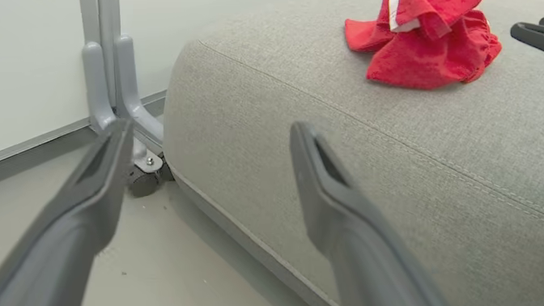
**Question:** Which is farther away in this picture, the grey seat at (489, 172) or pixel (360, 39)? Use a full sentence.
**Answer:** Of the grey seat at (489, 172) and pixel (360, 39), the camera is farther from pixel (360, 39).

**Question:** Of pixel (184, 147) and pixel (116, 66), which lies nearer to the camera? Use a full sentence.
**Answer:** The nearer to the camera, of pixel (184, 147) and pixel (116, 66), is pixel (184, 147).

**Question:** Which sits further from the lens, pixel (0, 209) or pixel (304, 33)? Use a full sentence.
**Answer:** Measured from the camera, the farther of pixel (304, 33) and pixel (0, 209) is pixel (0, 209).

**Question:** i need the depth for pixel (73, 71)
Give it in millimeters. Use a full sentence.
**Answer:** The camera is separated from pixel (73, 71) by 675 mm.

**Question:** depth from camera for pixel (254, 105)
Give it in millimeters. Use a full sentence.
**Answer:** The depth at pixel (254, 105) is 471 mm.

